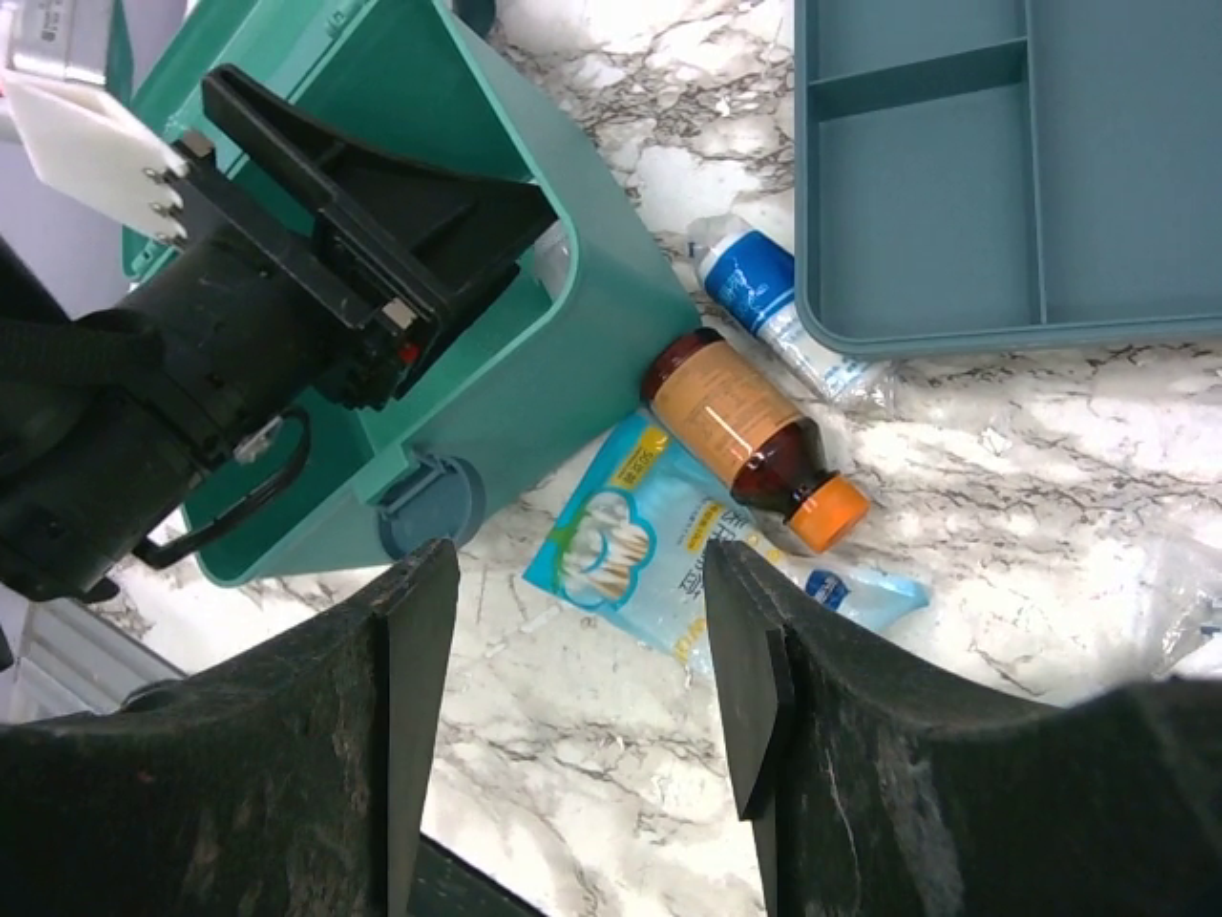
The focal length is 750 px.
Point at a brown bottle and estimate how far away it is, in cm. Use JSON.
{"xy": [739, 425], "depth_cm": 28.9}
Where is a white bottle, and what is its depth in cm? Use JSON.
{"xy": [745, 268], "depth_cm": 29.7}
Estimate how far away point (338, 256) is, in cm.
24.2
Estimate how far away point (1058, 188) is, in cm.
26.9
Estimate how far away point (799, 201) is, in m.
0.274
